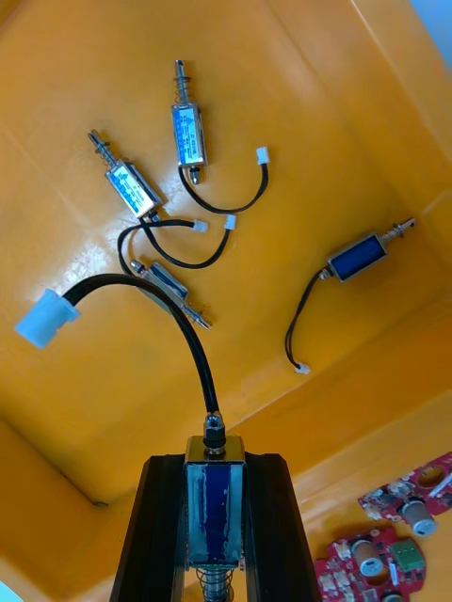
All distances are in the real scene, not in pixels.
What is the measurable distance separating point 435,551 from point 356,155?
0.293 m

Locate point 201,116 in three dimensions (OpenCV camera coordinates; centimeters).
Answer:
(-0.8, -9.6, 20.0)

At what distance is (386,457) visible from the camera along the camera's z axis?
0.587ft

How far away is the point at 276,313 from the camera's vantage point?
0.756 ft

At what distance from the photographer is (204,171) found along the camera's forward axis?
0.684 ft

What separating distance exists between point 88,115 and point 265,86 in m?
0.098

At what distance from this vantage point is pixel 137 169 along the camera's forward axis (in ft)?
0.692

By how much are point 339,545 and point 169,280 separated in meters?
0.228

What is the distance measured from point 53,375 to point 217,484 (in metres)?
0.201

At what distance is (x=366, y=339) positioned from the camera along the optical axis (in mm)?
231

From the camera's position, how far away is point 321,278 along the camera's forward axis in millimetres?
215

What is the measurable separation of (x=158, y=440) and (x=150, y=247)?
0.142 m

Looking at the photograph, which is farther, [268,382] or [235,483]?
[268,382]

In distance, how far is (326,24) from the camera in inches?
5.97

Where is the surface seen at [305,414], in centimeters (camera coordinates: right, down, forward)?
(5.3, 7.3, 22.1)

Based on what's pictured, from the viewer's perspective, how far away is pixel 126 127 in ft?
0.672

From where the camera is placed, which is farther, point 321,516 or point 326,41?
point 321,516

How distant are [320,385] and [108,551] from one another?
0.586 feet

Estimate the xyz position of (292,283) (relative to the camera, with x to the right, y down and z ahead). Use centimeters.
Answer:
(4.5, -0.5, 22.4)

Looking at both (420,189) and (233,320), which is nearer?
(420,189)

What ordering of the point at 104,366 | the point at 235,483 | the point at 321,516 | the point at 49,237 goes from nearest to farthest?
1. the point at 235,483
2. the point at 321,516
3. the point at 49,237
4. the point at 104,366

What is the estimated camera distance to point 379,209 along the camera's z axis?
208 millimetres

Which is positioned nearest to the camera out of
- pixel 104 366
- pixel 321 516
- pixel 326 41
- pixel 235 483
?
pixel 235 483
